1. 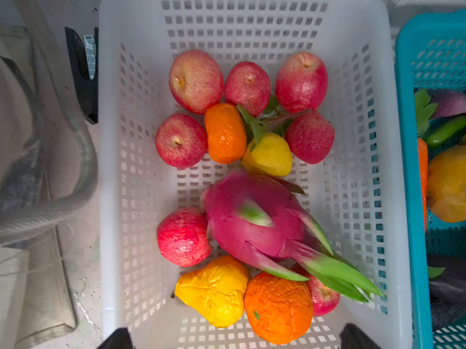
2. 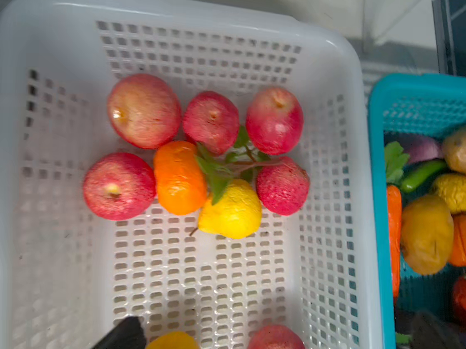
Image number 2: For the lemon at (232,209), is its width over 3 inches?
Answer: No.
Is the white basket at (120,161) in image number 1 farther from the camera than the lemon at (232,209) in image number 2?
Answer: No.
